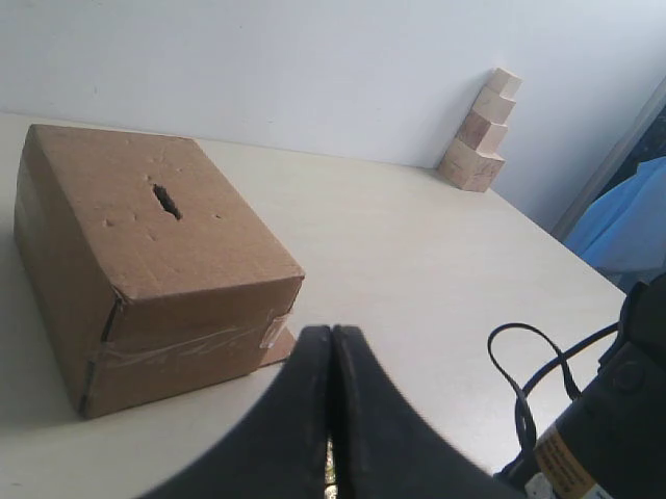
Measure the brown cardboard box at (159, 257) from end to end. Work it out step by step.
Actual size ≈ 21.1 cm
Endpoints: (116, 132), (204, 384)
Size in pixels = √((204 - 116)² + (384 - 132)²) = 267 px
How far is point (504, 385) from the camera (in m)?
0.533
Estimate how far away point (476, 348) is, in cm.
56.7
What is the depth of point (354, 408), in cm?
8.1
